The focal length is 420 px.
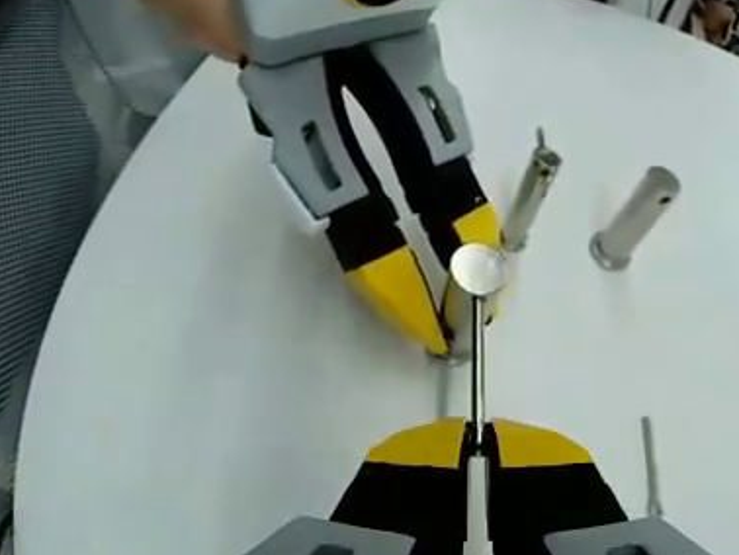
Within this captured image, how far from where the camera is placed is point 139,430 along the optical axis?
16.2 centimetres

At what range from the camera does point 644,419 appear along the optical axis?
158 mm

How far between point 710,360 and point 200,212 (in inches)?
11.86

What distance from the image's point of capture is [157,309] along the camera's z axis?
0.193 meters

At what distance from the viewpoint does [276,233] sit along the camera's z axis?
21.5cm

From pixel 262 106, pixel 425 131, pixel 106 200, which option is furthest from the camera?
pixel 106 200

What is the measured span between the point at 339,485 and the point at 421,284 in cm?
8.9

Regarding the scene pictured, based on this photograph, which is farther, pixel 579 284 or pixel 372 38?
pixel 579 284

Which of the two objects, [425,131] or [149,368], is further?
[149,368]

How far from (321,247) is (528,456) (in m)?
0.151

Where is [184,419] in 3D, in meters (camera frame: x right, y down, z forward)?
(-0.086, 0.064, 0.166)

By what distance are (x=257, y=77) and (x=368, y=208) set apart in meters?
0.063

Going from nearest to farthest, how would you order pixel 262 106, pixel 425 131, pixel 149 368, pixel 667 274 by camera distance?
1. pixel 262 106
2. pixel 425 131
3. pixel 149 368
4. pixel 667 274

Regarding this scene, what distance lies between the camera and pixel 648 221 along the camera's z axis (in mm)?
167

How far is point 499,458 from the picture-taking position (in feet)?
0.289

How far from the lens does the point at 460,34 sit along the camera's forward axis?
0.330 meters

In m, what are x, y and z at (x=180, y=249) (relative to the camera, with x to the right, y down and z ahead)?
(-0.105, -0.013, 0.210)

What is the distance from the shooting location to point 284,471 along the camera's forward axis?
157mm

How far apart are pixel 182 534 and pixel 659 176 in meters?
0.269

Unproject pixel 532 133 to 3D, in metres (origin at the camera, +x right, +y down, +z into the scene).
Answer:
(0.111, -0.099, 0.256)

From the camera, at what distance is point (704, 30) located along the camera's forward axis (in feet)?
4.229

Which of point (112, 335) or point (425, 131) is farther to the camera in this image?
point (112, 335)

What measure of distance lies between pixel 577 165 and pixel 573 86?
106 millimetres
